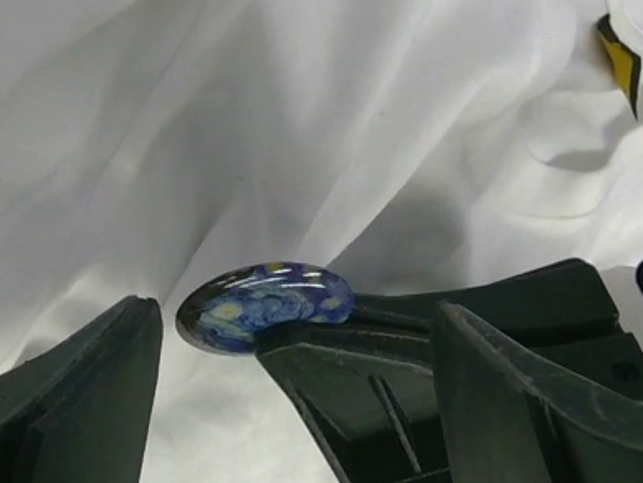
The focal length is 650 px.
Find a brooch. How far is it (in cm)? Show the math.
Pixel: (266, 300)
Endpoints: (181, 333), (342, 278)
Size in the image = √((342 − 181)² + (333 − 278)²) = 170 px
Real size ≈ 4.1 cm
Distance = focal length × real size ÷ size in the image = 650 × 4.1 ÷ 170 = 15.7 cm
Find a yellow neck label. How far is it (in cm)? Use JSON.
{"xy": [619, 63], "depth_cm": 29.2}
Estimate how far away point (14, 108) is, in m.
0.132
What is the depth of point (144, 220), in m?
0.157
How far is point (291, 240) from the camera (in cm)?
19.7
